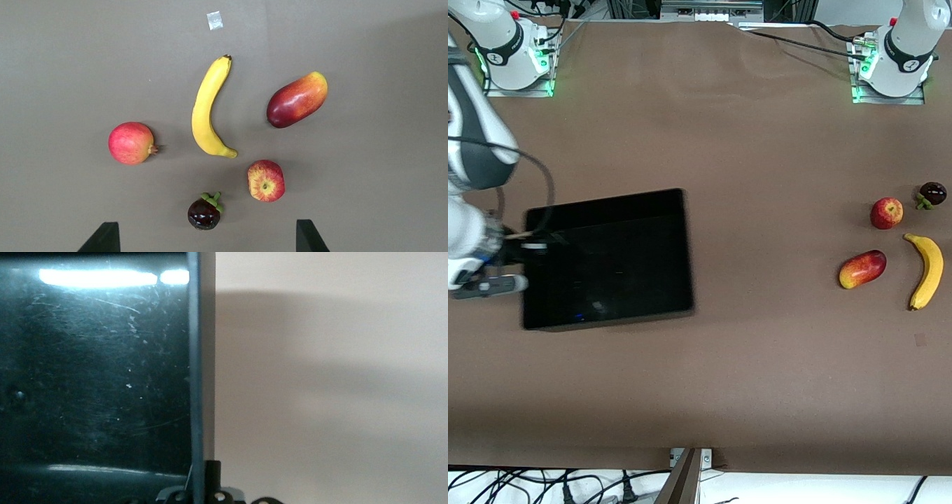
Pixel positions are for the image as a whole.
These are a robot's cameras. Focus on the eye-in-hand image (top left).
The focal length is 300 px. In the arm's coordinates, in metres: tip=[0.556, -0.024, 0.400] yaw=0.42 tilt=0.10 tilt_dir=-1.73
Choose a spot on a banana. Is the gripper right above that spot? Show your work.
Banana: at (208, 109)
Where the gripper would land: (235, 110)
Offset right in the picture ~ -0.046 m
Offset up in the picture ~ 0.007 m
Picture right, in the arm's axes = (cos(yaw), sin(yaw)) = (cos(0.42), sin(0.42)) = (0.913, 0.408)
Picture up, in the arm's axes = (-sin(yaw), cos(yaw)) = (-0.408, 0.913)
Move = offset right * picture right + offset up * picture up = -0.046 * (0.913, 0.408) + 0.007 * (-0.408, 0.913) = (-0.045, -0.012) m
New position = tip + move = (0.556, -0.024) + (-0.045, -0.012) = (0.511, -0.036) m
Distance to move = sqrt((-0.045)**2 + (-0.012)**2) = 0.047 m
Lined up (within 0.02 m)? 0.047 >= 0.02, so no
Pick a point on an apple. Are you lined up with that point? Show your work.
Apple: at (265, 180)
Where the gripper would land: (235, 110)
Offset right in the picture ~ 0.052 m
Offset up in the picture ~ -0.113 m
Picture right, in the arm's axes = (cos(yaw), sin(yaw)) = (cos(0.42), sin(0.42)) = (0.913, 0.408)
Picture up, in the arm's axes = (-sin(yaw), cos(yaw)) = (-0.408, 0.913)
Move = offset right * picture right + offset up * picture up = 0.052 * (0.913, 0.408) + (-0.113) * (-0.408, 0.913) = (0.094, -0.082) m
New position = tip + move = (0.556, -0.024) + (0.094, -0.082) = (0.650, -0.106) m
Distance to move = sqrt(0.094**2 + (-0.082)**2) = 0.125 m
Lined up (within 0.02 m)? 0.125 >= 0.02, so no
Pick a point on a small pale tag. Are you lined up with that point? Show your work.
Small pale tag: at (215, 20)
Where the gripper would land: (235, 110)
Offset right in the picture ~ -0.032 m
Offset up in the picture ~ 0.163 m
Picture right, in the arm's axes = (cos(yaw), sin(yaw)) = (cos(0.42), sin(0.42)) = (0.913, 0.408)
Picture up, in the arm's axes = (-sin(yaw), cos(yaw)) = (-0.408, 0.913)
Move = offset right * picture right + offset up * picture up = -0.032 * (0.913, 0.408) + 0.163 * (-0.408, 0.913) = (-0.096, 0.136) m
New position = tip + move = (0.556, -0.024) + (-0.096, 0.136) = (0.460, 0.112) m
Distance to move = sqrt((-0.096)**2 + 0.136**2) = 0.166 m
Lined up (within 0.02 m)? 0.166 >= 0.02, so no
